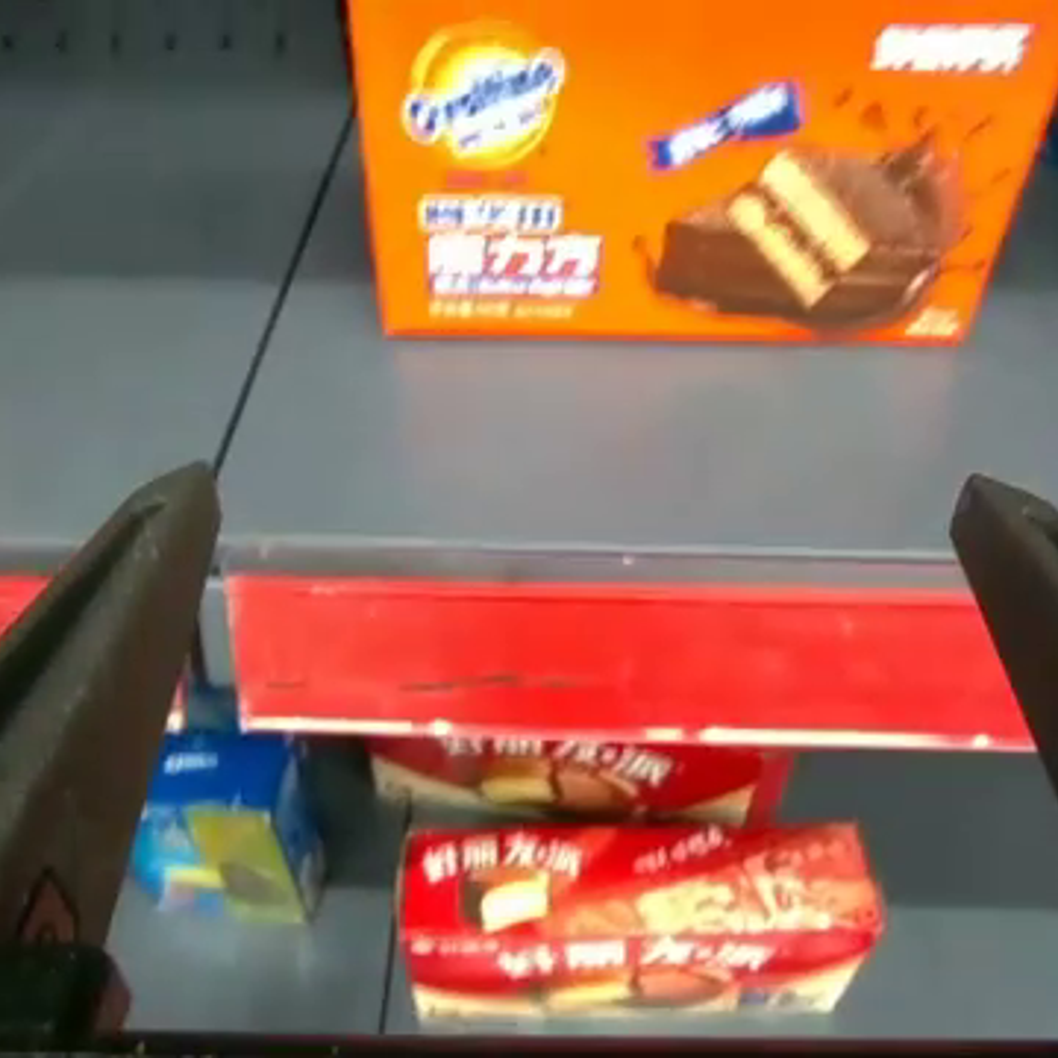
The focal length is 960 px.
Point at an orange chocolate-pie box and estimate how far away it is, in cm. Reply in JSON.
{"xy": [565, 921], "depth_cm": 46.8}
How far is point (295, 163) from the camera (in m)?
0.379
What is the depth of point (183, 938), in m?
0.554
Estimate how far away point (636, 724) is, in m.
0.241
